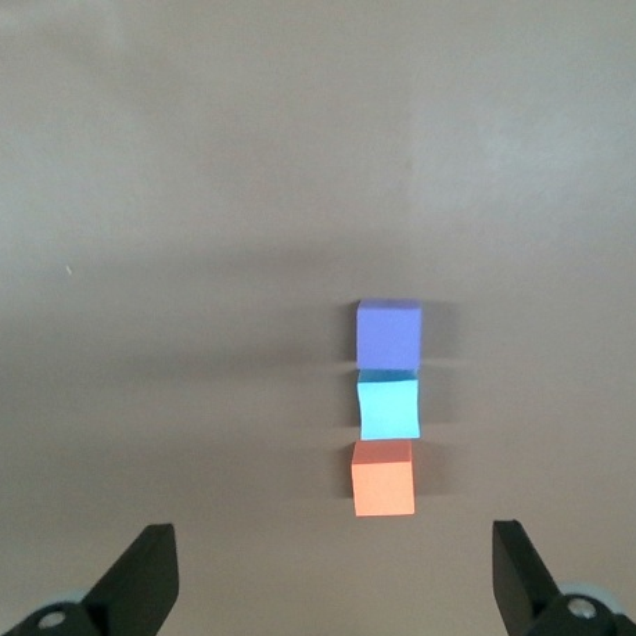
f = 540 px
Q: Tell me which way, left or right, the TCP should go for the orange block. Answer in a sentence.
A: That's right.
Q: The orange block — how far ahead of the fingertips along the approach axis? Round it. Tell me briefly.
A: 38 cm ahead.
